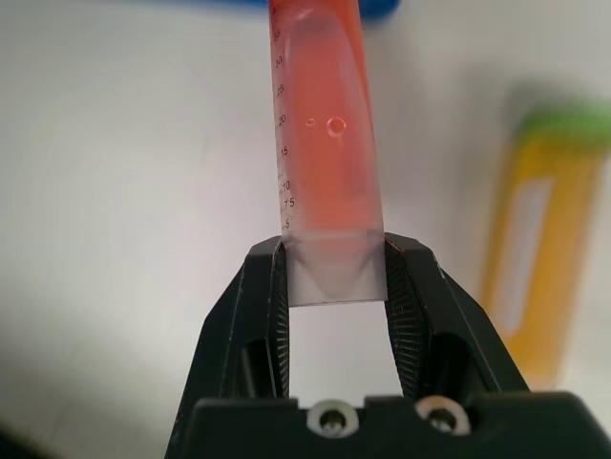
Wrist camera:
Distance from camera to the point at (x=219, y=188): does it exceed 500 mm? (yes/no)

No

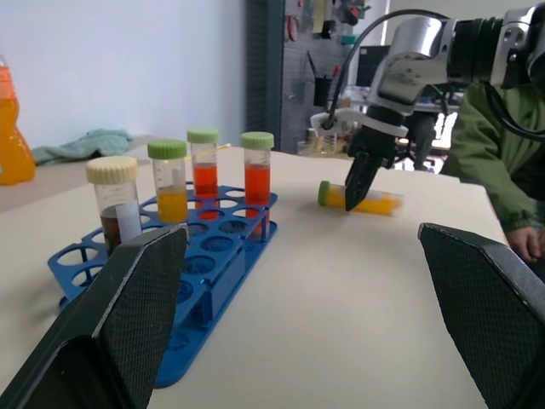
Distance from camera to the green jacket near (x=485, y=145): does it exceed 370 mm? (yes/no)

Yes

